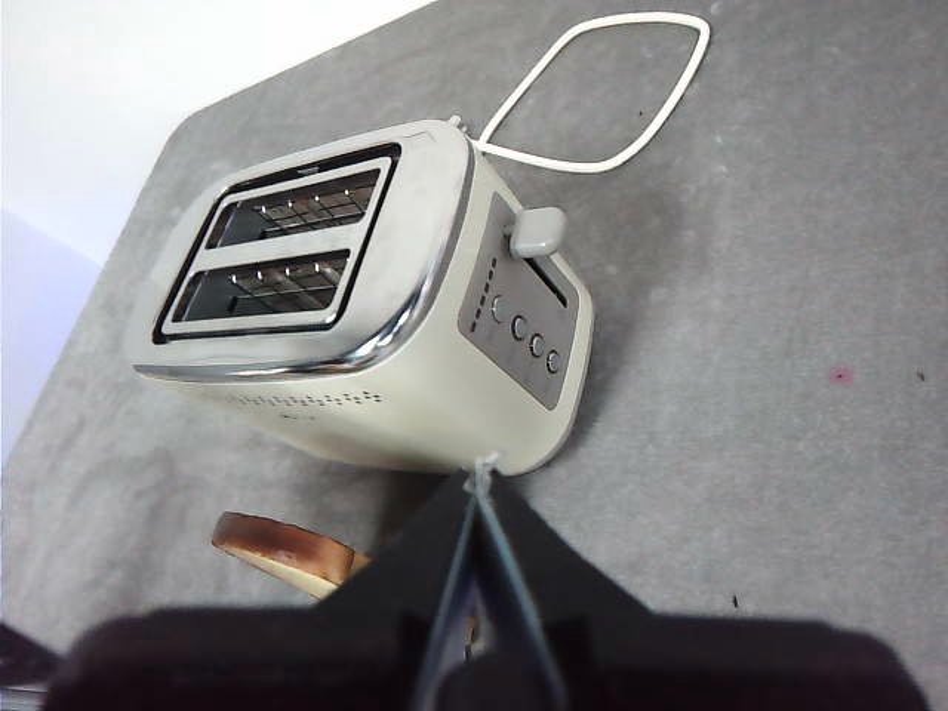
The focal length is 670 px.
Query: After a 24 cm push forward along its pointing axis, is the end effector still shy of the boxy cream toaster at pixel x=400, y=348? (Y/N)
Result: N
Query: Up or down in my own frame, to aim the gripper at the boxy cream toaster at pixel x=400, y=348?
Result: down
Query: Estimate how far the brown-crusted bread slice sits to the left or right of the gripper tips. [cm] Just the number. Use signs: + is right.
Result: -10.0
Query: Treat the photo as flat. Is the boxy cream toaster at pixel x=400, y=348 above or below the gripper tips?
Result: above
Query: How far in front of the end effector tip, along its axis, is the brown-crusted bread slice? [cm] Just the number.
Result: 16.8
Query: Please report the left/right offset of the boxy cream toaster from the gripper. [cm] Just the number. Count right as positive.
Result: -3.8
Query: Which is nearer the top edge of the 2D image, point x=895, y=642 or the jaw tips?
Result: the jaw tips
